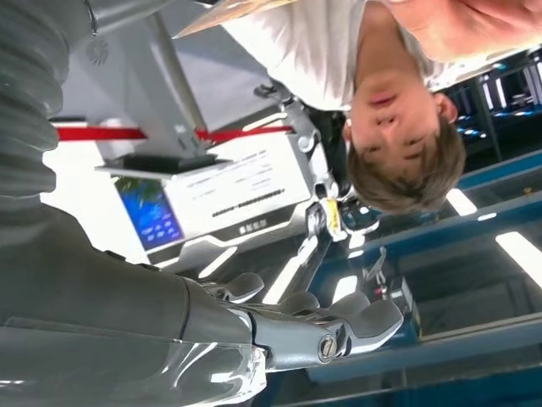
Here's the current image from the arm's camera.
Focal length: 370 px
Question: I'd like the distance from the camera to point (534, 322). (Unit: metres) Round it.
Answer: 1.9 metres.

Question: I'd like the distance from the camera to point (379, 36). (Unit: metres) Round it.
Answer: 0.5 metres.

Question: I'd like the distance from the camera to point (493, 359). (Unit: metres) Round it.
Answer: 2.0 metres.

